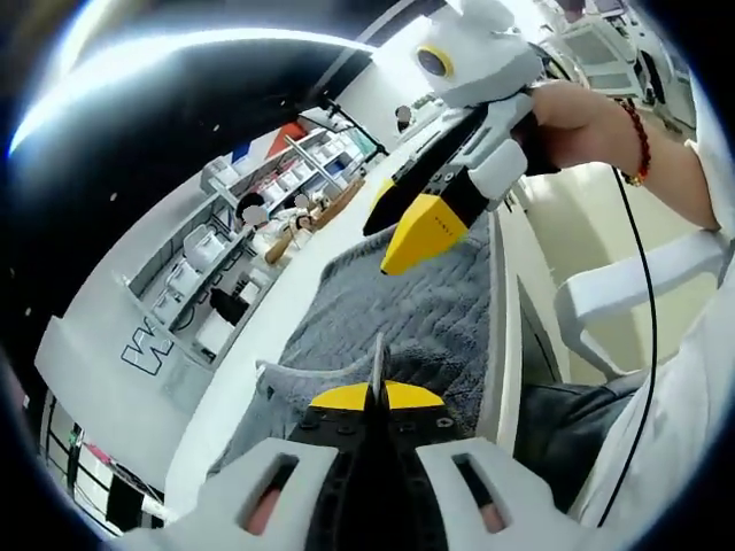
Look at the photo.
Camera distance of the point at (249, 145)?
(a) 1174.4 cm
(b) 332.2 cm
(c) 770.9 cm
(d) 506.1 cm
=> (b)
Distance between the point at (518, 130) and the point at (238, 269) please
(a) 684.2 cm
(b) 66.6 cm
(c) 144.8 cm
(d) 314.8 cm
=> (d)
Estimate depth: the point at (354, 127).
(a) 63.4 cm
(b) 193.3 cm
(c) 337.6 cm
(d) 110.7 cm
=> (b)
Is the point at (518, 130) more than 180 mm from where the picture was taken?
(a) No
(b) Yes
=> (a)
